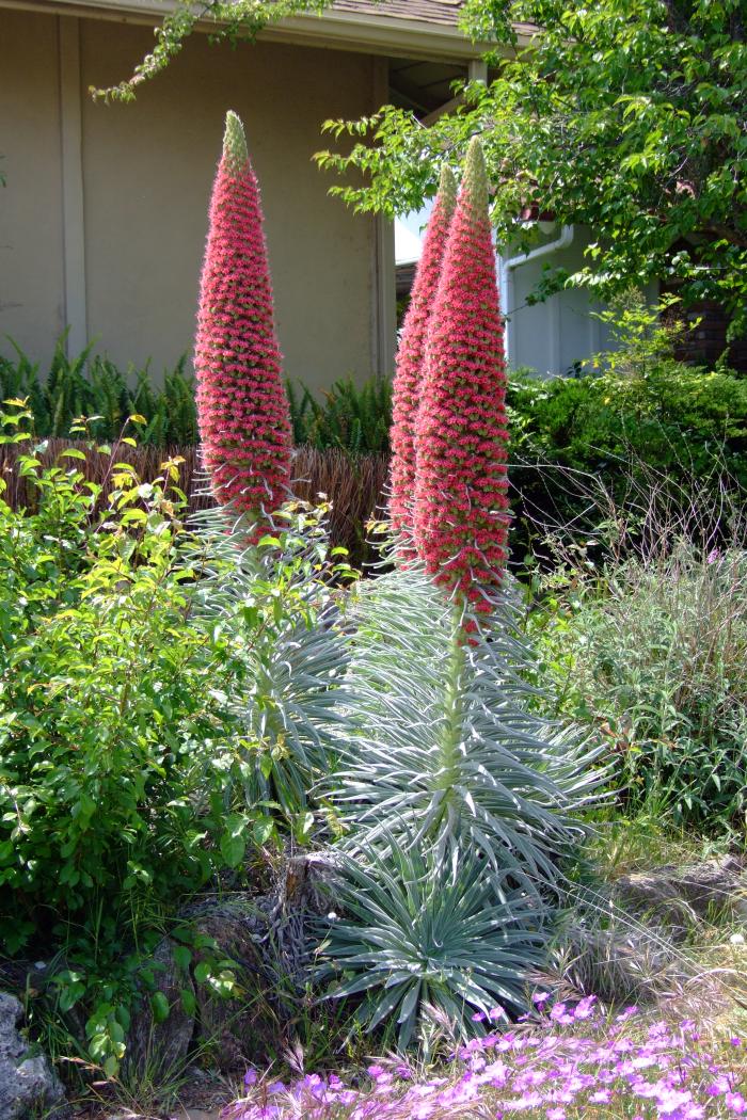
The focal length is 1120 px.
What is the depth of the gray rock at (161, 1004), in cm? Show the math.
Edges: (168, 938), (144, 1079)
Actual size ≈ 37.7 cm
Size in the image = sqrt((168 - 144)^2 + (1079 - 938)^2) = 143 px
Depth = focal length * actual size / size in the image = 1120 * 37.7 / 143 = 295.3 cm
